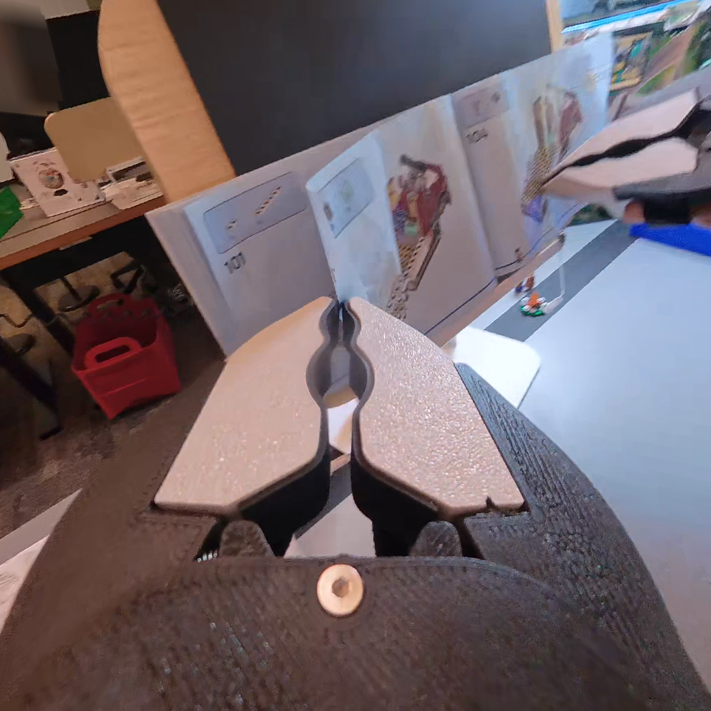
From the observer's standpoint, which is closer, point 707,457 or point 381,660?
point 381,660

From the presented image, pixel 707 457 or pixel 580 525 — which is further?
pixel 707 457

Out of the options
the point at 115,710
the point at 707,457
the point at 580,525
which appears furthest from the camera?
the point at 707,457

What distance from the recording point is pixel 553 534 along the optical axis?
0.064 metres

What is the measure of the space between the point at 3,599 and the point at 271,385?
1.016 ft

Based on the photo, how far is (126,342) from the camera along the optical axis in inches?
56.95

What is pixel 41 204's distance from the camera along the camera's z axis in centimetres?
121.9

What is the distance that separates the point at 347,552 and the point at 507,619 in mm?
302

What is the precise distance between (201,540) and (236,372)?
4.0cm

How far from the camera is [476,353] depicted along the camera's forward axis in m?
0.453

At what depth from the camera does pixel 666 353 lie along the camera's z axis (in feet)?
1.371

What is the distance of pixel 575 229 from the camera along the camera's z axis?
2.037 ft

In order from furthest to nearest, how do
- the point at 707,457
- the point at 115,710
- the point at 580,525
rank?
the point at 707,457
the point at 580,525
the point at 115,710

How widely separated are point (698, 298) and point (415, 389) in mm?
554

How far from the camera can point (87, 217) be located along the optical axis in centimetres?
117.8

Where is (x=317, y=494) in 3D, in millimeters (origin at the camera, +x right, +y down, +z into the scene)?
(-8, 26, 75)

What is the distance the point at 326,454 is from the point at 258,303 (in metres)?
0.120

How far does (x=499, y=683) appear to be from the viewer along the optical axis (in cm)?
4.6

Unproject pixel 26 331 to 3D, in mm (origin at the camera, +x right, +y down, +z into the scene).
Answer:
(-1849, -141, 2069)

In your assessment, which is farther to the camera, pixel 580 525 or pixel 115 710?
pixel 580 525

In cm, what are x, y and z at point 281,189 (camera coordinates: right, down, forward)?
(-3.5, -8.0, 17.4)

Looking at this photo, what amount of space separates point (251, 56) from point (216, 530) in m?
0.194

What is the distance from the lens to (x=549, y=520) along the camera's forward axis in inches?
2.58
